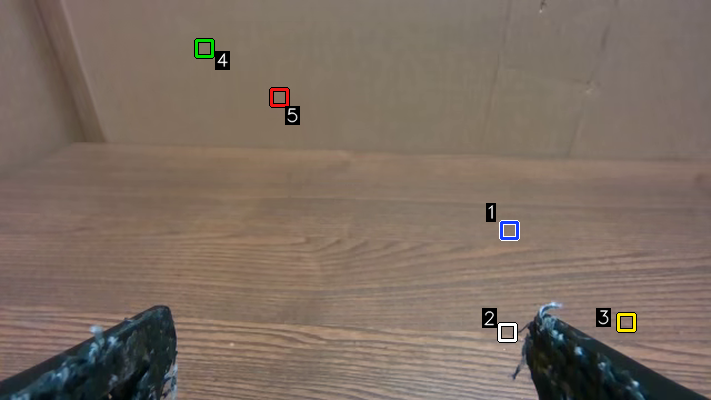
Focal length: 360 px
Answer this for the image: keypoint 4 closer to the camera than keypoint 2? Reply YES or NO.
NO
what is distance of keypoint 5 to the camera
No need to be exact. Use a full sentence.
The range from the camera to keypoint 5 is 59 cm.
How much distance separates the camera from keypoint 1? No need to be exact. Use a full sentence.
Keypoint 1 lies at roughly 42 cm from the camera.
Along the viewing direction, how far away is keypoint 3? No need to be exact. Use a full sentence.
Looking through the camera, keypoint 3 is about 31 cm away.
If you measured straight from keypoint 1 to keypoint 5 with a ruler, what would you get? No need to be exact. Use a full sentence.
A straight line from keypoint 1 to keypoint 5 would be 40 cm long.
